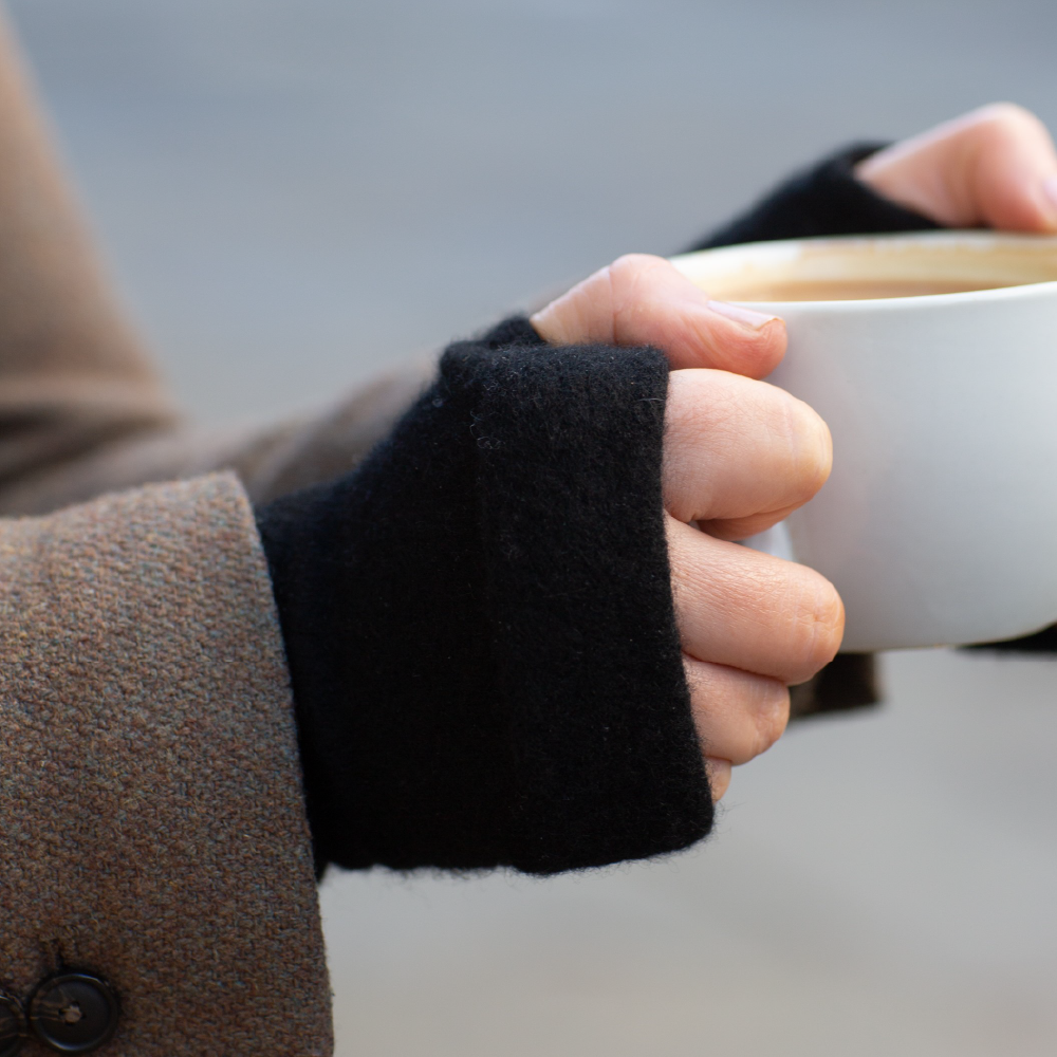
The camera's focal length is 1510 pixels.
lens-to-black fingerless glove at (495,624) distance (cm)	26.6
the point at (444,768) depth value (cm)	28.6
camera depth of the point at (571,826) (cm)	26.8
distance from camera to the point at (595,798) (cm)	26.7
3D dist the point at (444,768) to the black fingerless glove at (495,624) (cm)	3.6
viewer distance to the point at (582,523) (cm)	25.9
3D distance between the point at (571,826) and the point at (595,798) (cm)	0.7
